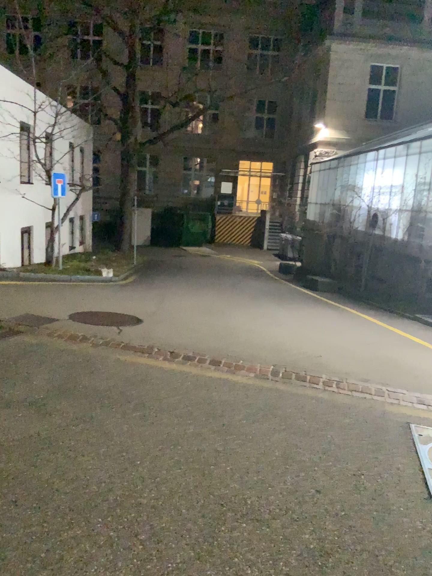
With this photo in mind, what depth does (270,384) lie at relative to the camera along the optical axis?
4609 millimetres

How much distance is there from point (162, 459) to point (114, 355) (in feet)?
6.48

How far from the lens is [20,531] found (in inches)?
91.6

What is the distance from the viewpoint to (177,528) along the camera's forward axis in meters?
2.46

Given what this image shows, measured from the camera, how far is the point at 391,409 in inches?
168

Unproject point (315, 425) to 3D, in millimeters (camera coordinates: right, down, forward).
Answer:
(798, 1147, 3824)

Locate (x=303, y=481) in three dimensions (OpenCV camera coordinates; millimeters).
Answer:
(556, 1255, 3006)

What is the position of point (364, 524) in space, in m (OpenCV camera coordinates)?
(0.82, 1.34, 2.64)

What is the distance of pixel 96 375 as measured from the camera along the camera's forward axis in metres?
4.34

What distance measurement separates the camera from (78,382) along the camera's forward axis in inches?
163

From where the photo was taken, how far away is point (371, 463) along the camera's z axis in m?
3.30

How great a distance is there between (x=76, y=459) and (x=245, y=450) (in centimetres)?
113

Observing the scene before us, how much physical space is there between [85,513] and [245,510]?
86 cm

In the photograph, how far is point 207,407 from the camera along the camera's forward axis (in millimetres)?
3967

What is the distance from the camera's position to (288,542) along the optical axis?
244 centimetres

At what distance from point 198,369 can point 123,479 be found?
203 cm
